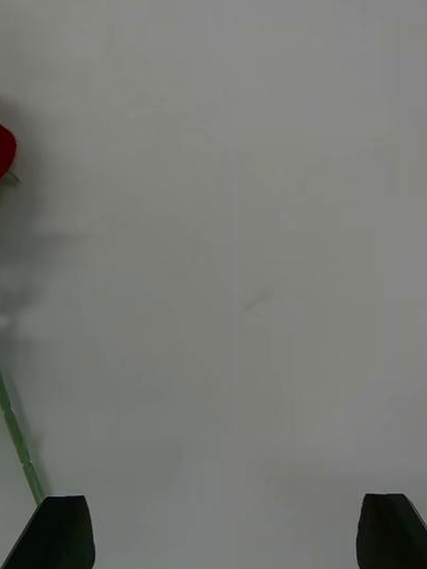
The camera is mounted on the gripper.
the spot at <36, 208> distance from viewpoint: 22.3 centimetres
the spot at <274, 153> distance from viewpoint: 20.5 centimetres
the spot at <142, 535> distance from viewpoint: 25.0 centimetres
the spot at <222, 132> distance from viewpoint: 20.6 centimetres
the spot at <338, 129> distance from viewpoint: 20.0 centimetres
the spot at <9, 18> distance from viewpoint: 20.9 centimetres
